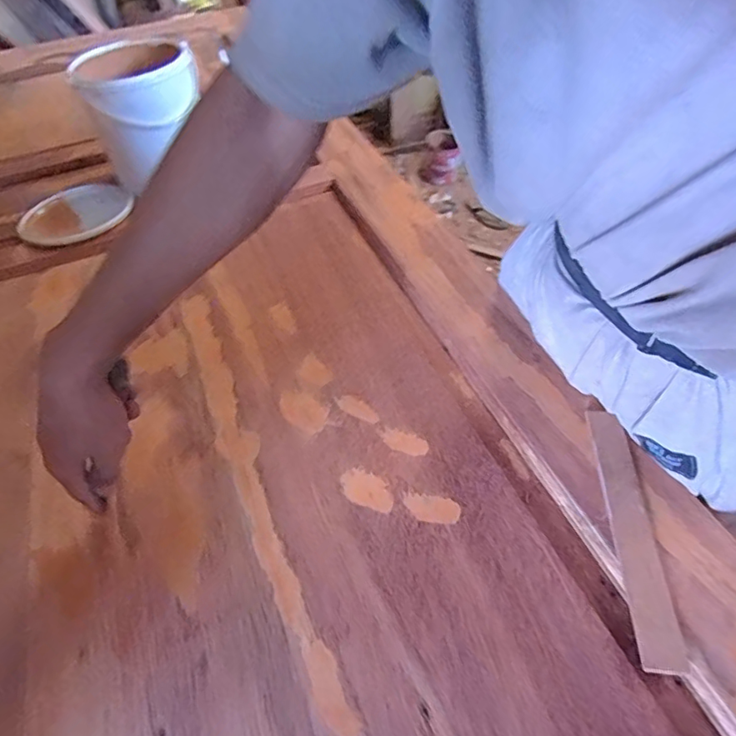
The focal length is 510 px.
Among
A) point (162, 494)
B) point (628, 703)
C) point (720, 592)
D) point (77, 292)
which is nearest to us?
point (628, 703)

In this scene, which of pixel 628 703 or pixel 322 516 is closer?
pixel 628 703

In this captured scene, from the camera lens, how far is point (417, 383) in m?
0.581

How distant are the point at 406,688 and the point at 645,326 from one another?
31.7cm

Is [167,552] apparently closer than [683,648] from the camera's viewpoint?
No

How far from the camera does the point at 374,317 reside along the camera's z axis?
0.657 metres

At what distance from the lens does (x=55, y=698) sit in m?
0.395

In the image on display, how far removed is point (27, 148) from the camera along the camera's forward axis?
1.026 meters

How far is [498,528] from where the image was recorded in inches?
18.35

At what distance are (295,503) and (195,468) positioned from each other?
4.53 inches

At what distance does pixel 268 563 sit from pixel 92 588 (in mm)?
157

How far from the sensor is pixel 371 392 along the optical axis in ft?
1.888

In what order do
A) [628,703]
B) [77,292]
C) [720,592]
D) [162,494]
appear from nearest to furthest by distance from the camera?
[628,703]
[720,592]
[162,494]
[77,292]

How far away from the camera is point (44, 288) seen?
741 millimetres

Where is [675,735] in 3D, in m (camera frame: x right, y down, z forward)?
(0.215, 0.258, 0.361)

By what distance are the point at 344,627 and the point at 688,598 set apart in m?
0.276

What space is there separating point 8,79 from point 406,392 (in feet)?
4.704

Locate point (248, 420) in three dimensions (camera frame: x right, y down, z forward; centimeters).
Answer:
(-13.1, 5.8, 55.6)

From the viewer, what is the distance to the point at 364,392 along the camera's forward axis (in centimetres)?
57.5

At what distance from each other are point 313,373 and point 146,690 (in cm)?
33.9

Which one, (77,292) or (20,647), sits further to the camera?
(77,292)

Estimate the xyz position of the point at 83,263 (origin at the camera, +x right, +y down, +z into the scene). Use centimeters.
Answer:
(-43.3, -15.8, 76.9)

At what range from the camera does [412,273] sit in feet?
2.312
